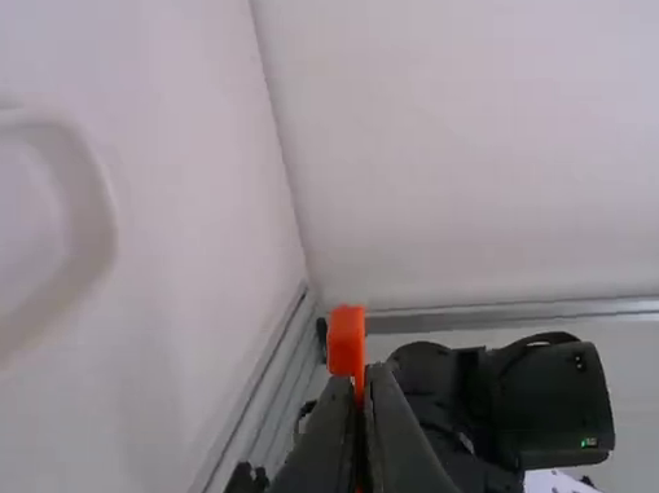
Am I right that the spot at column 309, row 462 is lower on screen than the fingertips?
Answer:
Yes.
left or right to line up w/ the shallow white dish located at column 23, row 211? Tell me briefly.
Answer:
left
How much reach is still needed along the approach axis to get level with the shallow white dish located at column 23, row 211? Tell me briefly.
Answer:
25.5 cm or so.
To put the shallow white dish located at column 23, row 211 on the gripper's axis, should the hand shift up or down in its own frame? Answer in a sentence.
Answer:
Move the gripper down.
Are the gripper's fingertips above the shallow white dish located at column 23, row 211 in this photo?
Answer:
No.
